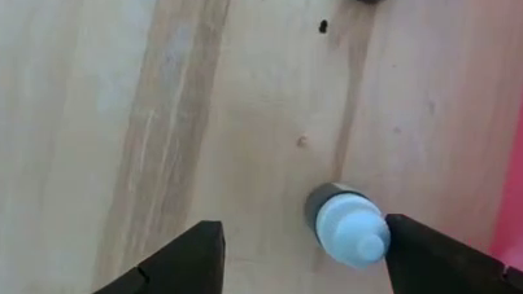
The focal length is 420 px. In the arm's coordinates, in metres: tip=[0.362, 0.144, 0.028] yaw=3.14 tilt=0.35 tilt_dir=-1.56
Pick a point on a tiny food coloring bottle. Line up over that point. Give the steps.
Tiny food coloring bottle: pixel (348, 228)
Going straight down, the gripper lands at: (299, 215)
Offset right in the picture ≈ 0.010 m
Offset up in the picture ≈ 0.000 m
Picture right, in the arm's axes = (cos(yaw), sin(yaw)) = (cos(3.14), sin(3.14)) = (-1.000, 0.002)
Picture up, in the arm's axes = (-sin(yaw), cos(yaw)) = (-0.002, -1.000)
Move = offset right × picture right + offset up × picture up = 0.010 × (-1.000, 0.002) + 0.000 × (-0.002, -1.000) = (-0.010, 0.000) m
Goal = tip + move = (0.362, 0.144) + (-0.010, 0.000) = (0.352, 0.144) m
Length of the move = √((-0.010)² + 0.000²) = 0.010 m
Lined up to begin with (within 0.02 m)? 0.010 < 0.02, so yes
